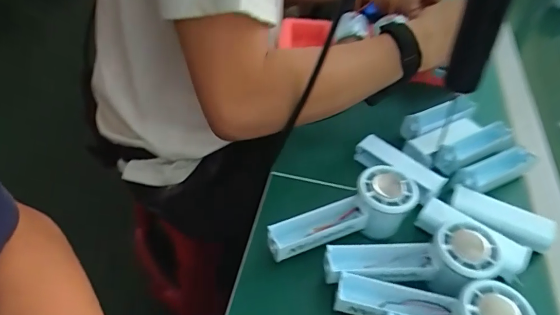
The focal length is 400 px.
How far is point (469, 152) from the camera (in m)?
0.47
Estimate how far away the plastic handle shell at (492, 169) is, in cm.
46.1
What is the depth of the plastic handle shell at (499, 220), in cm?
41.6
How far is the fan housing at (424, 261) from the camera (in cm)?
35.7
